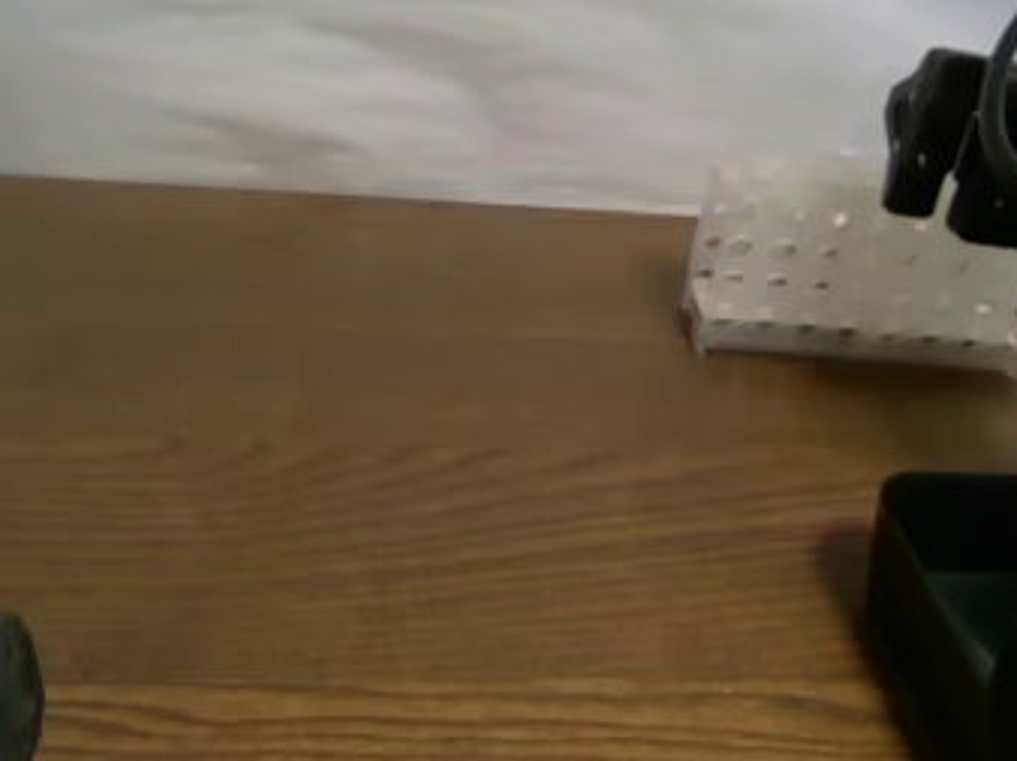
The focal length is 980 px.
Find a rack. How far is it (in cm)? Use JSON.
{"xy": [856, 275], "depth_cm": 48.6}
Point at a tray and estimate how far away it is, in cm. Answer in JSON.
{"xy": [979, 563], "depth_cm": 36.8}
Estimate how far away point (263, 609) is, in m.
0.330
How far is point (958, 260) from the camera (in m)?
0.481
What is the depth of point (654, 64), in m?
0.601
